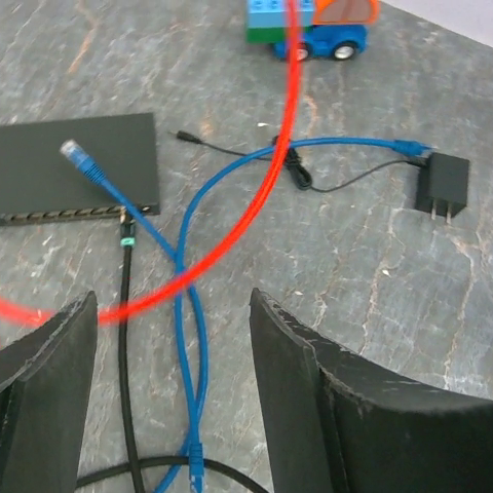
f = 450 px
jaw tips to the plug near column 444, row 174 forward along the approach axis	217 mm
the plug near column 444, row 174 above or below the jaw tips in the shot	above
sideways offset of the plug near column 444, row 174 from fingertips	236 mm to the right
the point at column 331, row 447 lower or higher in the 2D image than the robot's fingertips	lower
